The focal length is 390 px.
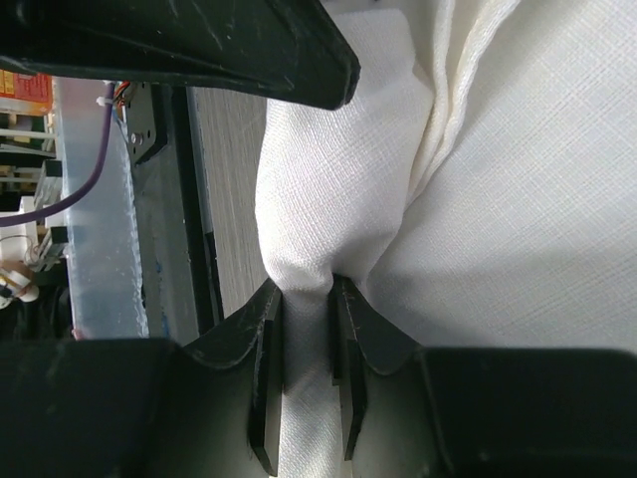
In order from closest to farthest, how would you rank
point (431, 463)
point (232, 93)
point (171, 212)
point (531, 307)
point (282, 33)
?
point (431, 463)
point (282, 33)
point (531, 307)
point (232, 93)
point (171, 212)

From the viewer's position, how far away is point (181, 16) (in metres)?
0.082

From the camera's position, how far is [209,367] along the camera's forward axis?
42mm

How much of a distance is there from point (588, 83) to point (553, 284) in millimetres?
48

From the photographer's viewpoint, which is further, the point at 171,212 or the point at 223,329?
the point at 171,212

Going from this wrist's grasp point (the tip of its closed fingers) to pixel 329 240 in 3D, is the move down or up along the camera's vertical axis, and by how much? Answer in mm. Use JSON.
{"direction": "up", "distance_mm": 17}

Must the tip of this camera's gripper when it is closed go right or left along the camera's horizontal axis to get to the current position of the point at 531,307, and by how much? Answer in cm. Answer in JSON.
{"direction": "right", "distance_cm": 5.8}

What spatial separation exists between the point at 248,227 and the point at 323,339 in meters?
0.104

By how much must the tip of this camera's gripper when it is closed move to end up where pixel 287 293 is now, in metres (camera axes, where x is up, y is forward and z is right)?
(0.001, -0.028, -0.007)

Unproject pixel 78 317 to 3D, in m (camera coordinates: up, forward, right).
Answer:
(-0.128, 0.630, -0.395)

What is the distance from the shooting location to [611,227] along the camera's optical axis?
0.087 m

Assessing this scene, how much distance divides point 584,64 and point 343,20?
0.062 metres

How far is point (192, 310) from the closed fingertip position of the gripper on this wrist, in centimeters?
15.7

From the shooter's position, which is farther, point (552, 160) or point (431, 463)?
point (552, 160)

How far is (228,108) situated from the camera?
0.220 m

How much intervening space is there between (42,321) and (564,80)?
1.022 m

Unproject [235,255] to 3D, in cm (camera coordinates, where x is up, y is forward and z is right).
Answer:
(-1.0, 22.5, -4.9)

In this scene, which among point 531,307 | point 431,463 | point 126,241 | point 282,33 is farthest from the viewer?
point 126,241

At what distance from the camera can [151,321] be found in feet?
1.101

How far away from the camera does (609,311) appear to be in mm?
88

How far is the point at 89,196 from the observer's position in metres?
0.504

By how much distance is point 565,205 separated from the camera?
0.094 m

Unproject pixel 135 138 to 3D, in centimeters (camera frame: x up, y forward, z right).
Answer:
(8.1, 31.4, -14.9)

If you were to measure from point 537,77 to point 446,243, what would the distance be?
0.050 metres

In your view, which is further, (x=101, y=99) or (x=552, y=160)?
(x=101, y=99)

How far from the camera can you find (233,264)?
0.748ft

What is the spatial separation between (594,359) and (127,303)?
42.2 cm
